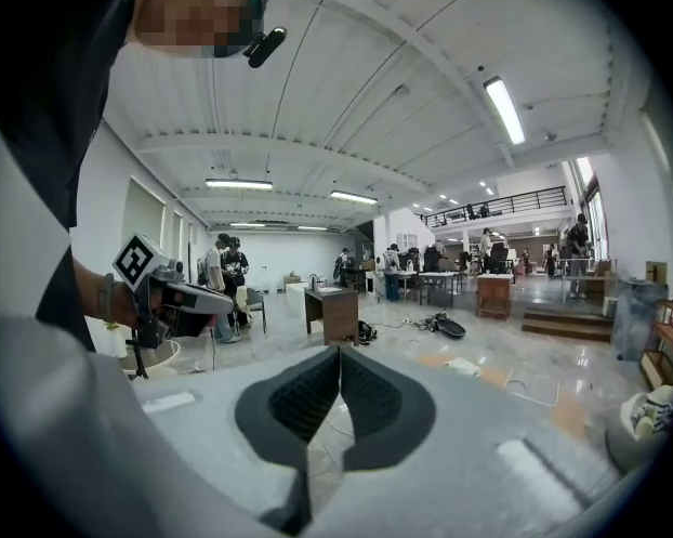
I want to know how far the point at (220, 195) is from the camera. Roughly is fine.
From the viewpoint of this photo, the point at (220, 195) is 315 centimeters away.
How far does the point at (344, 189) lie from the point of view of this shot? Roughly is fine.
The distance from the camera to the point at (344, 189) is 382 centimeters.
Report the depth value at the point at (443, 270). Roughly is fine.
The camera is separated from the point at (443, 270) by 371 centimeters.
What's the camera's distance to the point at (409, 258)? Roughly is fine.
The point at (409, 258) appears at a camera distance of 457 centimeters.
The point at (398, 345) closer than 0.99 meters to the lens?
Nope
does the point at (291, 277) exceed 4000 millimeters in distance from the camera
Yep
